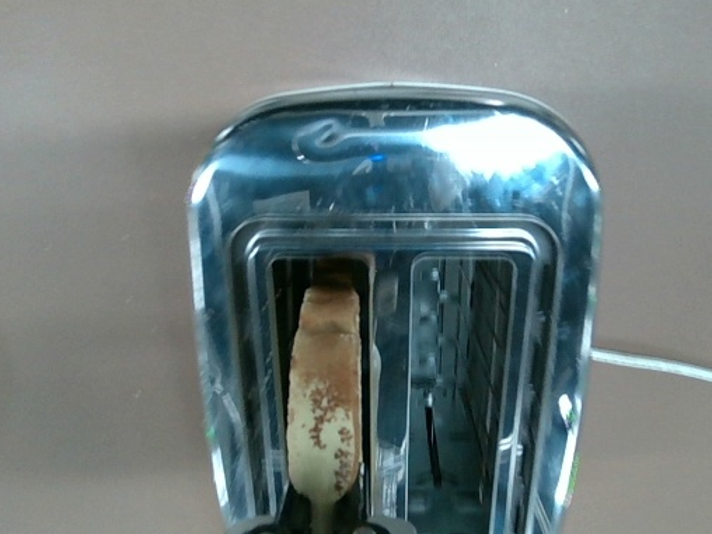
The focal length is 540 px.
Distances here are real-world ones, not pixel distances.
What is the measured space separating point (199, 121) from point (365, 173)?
0.216 m

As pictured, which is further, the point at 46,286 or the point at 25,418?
the point at 25,418

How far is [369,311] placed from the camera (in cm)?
20.1

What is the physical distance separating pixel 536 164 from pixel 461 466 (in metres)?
0.171

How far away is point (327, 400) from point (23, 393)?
0.403 m

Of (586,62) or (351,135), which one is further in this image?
(586,62)

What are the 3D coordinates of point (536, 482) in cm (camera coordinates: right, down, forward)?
(7.6, 9.1, 22.3)

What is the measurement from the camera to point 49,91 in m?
0.364

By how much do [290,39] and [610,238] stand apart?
248mm

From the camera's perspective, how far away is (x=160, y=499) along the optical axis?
0.459m

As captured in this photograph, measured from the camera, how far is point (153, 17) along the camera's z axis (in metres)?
0.346

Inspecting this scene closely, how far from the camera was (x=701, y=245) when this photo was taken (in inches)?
14.42

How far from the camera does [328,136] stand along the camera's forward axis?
18.7cm

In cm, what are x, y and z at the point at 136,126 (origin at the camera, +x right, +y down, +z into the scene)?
(-14.6, -9.3, 36.7)

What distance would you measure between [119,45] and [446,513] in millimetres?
339

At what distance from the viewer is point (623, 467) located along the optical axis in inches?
16.60

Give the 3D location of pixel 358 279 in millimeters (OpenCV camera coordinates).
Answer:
(1, 5, 198)

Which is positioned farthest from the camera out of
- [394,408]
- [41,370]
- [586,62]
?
[41,370]

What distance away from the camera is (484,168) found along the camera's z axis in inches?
7.22

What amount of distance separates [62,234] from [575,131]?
36.1 cm

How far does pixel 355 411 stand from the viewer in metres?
0.137

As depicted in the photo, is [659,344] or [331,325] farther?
[659,344]

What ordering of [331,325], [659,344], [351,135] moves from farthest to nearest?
[659,344]
[351,135]
[331,325]
